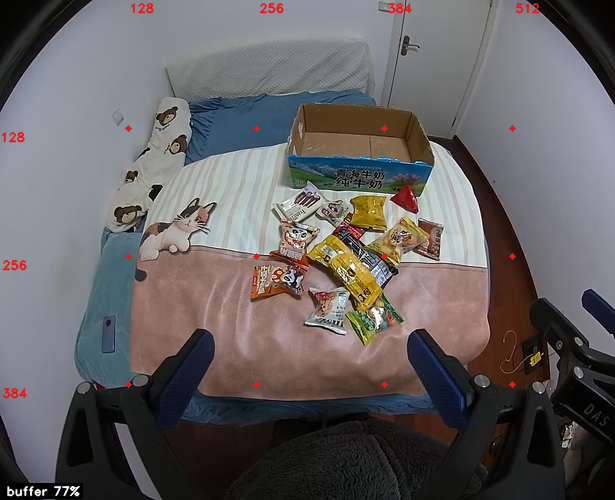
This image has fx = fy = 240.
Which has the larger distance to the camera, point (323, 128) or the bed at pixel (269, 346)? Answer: point (323, 128)
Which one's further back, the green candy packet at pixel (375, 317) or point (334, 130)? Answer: point (334, 130)
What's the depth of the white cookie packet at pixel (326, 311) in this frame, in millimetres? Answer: 395
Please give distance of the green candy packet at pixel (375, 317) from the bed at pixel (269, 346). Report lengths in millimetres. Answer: 193
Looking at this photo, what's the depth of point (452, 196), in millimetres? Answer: 479
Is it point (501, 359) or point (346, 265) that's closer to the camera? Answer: point (346, 265)
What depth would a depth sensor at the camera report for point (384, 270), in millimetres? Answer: 426
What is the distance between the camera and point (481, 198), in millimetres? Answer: 1377
